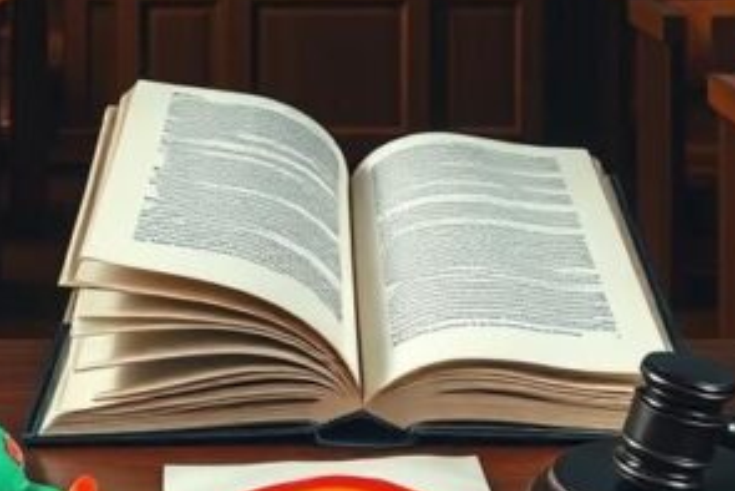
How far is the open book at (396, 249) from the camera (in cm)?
119.2
